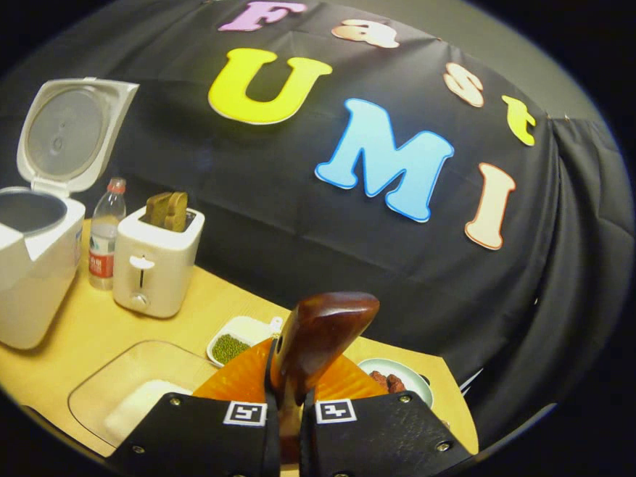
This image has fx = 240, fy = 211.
what is distance of pixel (x=269, y=386) to the camera
[1] 8 centimeters
[2] 5 centimeters
-> 1
Give me the range from the camera to pixel (x=97, y=290).
[1] 51 centimeters
[2] 26 centimeters
-> 2
Let me know the depth of pixel (x=255, y=298).
[1] 50 centimeters
[2] 27 centimeters
-> 1
Tell me by how much pixel (x=326, y=236) is farther from the camera than pixel (x=331, y=405).
[1] 18 centimeters
[2] 31 centimeters
[3] 11 centimeters
[4] 51 centimeters
-> 4
Of pixel (x=136, y=117) and pixel (x=231, y=323), which is a longer way from the camera?
[1] pixel (x=231, y=323)
[2] pixel (x=136, y=117)
-> 2
How distant is pixel (x=97, y=290) from pixel (x=136, y=117)?
[1] 127 centimeters
[2] 63 centimeters
[3] 31 centimeters
[4] 258 centimeters
-> 2
